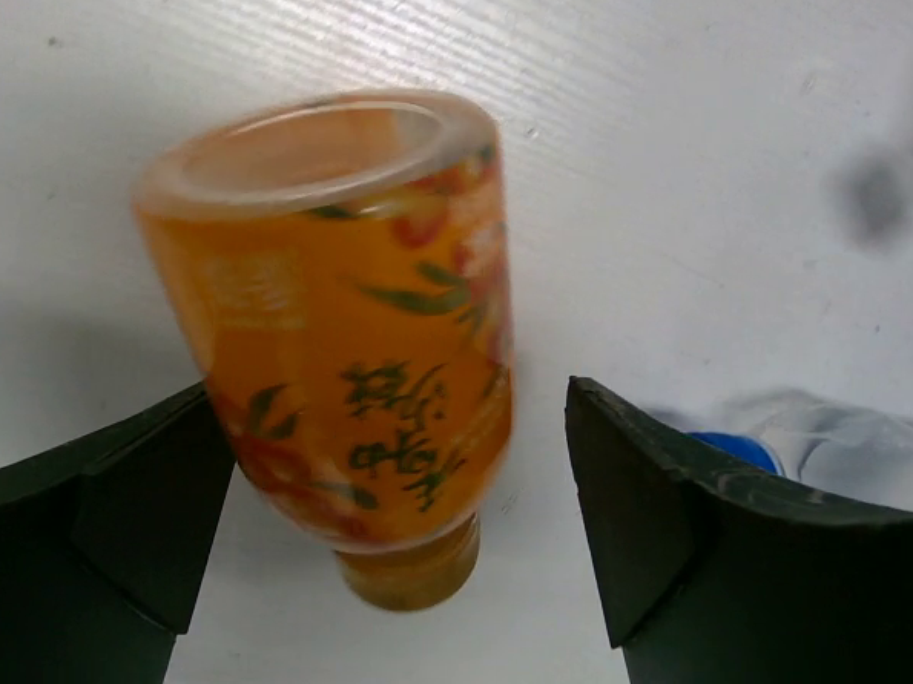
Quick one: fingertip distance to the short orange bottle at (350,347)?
5.8 centimeters
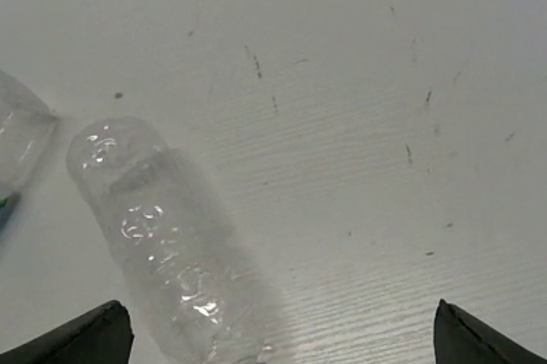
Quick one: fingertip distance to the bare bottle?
22.9 centimeters
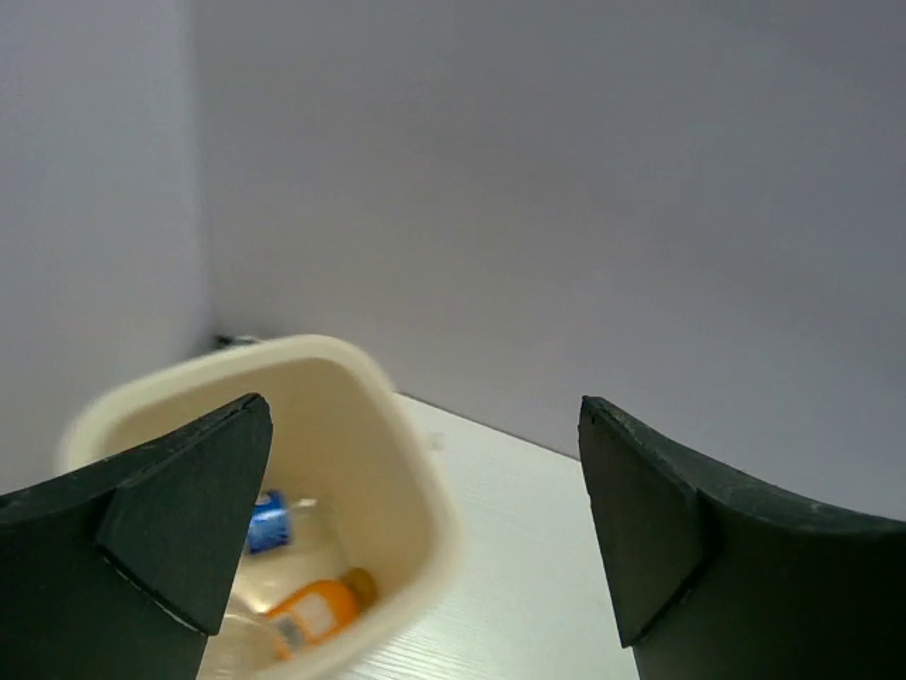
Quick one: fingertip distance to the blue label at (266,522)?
43.2 centimeters
